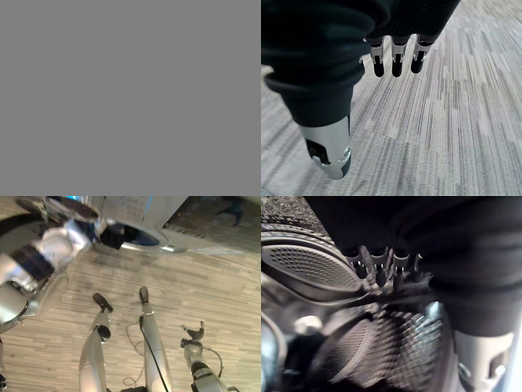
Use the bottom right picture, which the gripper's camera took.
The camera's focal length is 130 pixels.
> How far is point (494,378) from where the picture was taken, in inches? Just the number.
2.8
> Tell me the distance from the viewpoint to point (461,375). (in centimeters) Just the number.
8.1
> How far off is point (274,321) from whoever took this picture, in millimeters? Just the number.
160
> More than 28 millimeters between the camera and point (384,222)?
yes
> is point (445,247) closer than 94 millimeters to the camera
yes
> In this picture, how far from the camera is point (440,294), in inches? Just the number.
2.5
